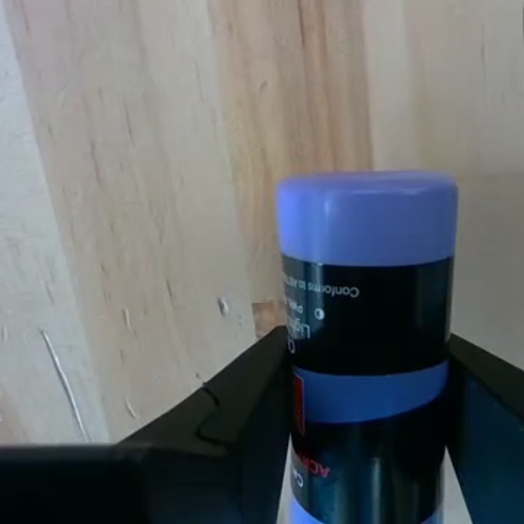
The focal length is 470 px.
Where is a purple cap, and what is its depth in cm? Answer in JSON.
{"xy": [368, 221], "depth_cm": 7.5}
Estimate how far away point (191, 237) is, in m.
0.117
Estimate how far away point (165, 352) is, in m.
0.124
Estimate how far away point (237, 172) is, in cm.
11.3
